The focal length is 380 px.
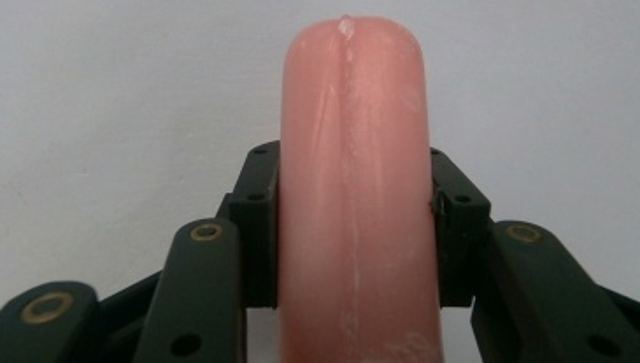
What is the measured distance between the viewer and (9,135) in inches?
4.69

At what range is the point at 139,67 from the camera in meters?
0.127

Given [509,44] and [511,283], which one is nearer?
[511,283]

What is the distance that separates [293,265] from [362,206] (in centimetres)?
1.6

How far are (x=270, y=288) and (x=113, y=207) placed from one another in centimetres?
6.8

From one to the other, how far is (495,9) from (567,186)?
7.1 centimetres

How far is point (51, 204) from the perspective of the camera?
0.115m

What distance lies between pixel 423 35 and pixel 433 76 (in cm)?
1.6

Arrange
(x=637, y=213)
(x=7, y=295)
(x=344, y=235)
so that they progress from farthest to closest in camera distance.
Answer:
(x=637, y=213)
(x=7, y=295)
(x=344, y=235)

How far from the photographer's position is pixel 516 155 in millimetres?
132

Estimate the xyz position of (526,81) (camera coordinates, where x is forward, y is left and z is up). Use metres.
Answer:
(0.138, -0.075, 0.036)

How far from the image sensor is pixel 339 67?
0.066 m

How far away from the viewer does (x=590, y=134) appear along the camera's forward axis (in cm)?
13.6

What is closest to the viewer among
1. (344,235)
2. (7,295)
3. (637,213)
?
(344,235)

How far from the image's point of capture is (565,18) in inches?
5.71

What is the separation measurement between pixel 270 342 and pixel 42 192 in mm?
83

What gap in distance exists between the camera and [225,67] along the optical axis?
0.426ft

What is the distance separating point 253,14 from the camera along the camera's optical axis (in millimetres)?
135

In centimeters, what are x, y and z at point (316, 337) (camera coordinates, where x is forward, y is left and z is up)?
(5.9, 0.1, -2.4)

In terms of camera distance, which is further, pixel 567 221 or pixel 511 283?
pixel 567 221

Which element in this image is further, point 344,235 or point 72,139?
point 72,139

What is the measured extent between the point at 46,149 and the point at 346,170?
0.107 metres

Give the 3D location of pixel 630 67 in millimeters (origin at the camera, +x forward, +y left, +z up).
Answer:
(143, -117, 43)
